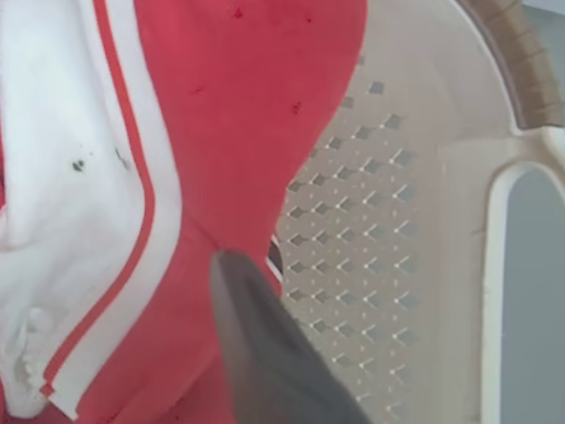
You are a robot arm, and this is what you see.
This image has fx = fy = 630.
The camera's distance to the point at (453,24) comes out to 22.5 cm.
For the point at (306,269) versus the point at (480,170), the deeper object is the point at (306,269).
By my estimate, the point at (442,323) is 24.8 cm from the camera.
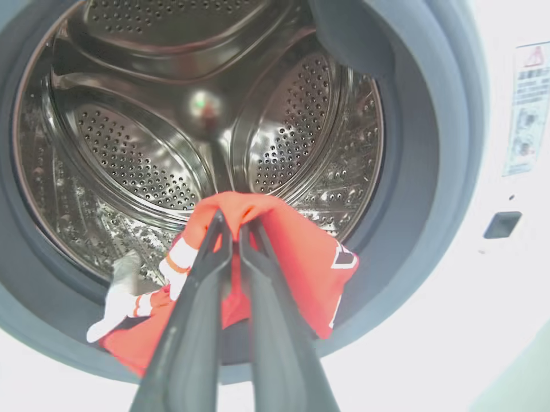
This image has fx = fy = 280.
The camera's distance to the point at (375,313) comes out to 25.2 cm.
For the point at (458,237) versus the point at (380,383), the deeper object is the point at (380,383).
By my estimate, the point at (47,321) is 19.5 cm from the camera.
